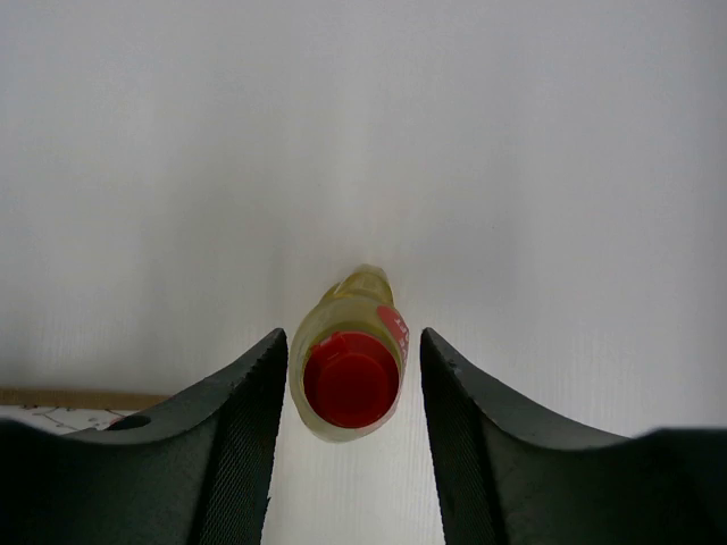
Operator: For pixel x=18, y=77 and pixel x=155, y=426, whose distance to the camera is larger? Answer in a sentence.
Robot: Pixel x=18, y=77 is deeper.
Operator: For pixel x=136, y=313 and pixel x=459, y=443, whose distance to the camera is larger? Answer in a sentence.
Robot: Pixel x=136, y=313 is deeper.
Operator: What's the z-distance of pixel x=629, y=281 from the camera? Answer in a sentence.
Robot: It's about 0.336 m away.
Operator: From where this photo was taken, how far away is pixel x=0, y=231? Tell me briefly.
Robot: Looks like 0.325 m.
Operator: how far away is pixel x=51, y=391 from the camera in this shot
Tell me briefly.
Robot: Roughly 0.319 m from the viewpoint.
